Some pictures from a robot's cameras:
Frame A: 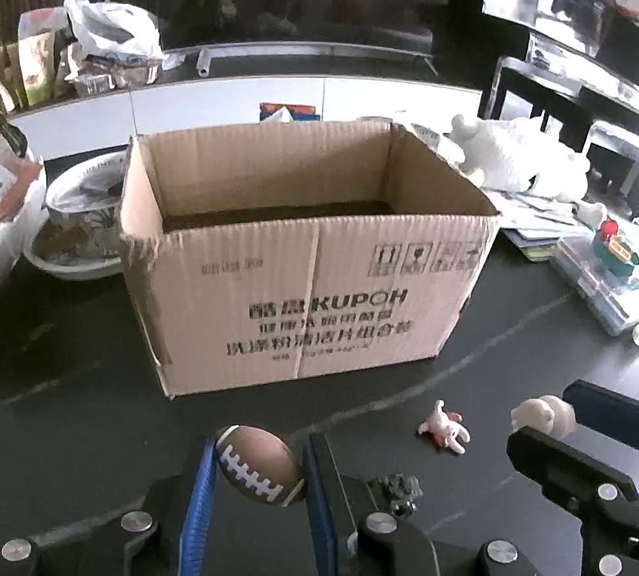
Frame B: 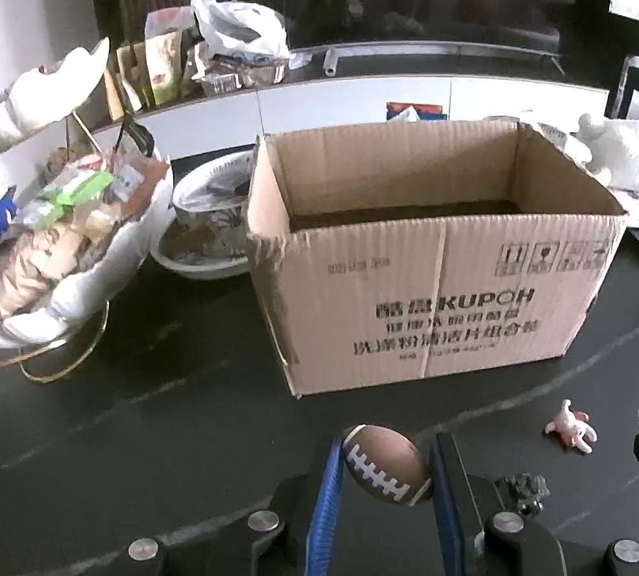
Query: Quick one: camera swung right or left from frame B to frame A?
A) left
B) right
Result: B
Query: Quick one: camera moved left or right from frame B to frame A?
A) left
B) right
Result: B
